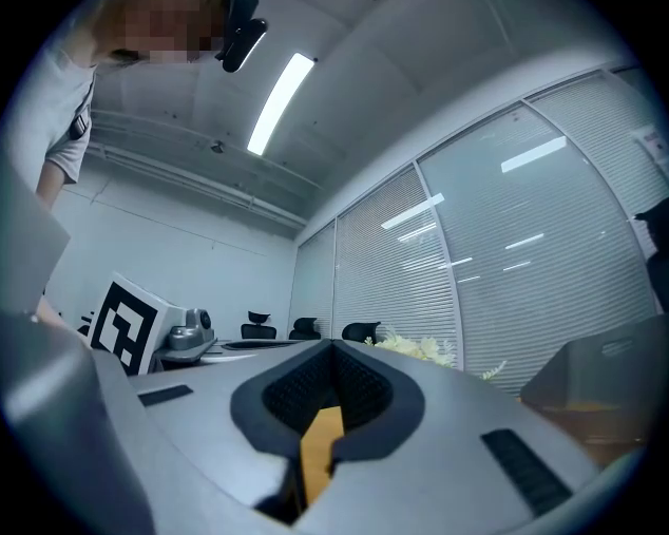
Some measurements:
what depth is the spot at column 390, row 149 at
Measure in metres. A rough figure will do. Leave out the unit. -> 1.4
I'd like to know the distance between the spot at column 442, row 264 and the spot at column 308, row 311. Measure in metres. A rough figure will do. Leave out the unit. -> 1.5
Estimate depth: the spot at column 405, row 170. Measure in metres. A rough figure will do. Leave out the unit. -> 1.2
